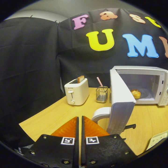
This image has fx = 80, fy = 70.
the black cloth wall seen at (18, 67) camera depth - 50.0 cm
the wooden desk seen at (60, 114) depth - 41.9 cm
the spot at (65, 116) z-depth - 39.3 cm
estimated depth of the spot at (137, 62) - 57.2 cm
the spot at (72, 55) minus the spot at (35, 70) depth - 18.6 cm
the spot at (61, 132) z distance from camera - 7.9 cm
